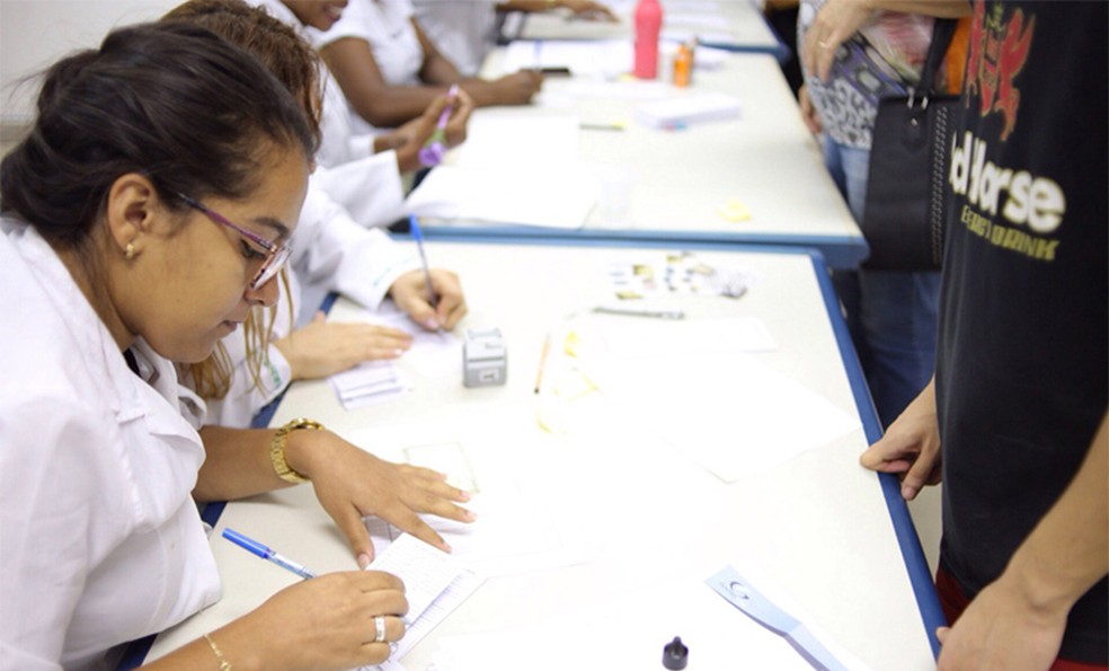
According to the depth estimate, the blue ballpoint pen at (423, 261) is 178 centimeters from the camera.
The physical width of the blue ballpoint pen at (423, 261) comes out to 1 centimeter.
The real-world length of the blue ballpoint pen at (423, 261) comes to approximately 15 centimeters.
